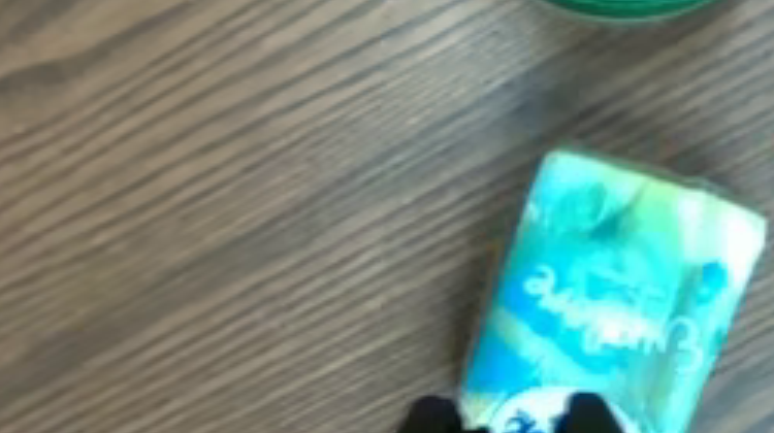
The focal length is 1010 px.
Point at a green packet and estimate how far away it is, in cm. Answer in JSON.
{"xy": [636, 252], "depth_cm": 22.2}
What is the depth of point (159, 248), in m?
0.261
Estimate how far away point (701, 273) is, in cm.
22.1
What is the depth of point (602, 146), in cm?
24.8
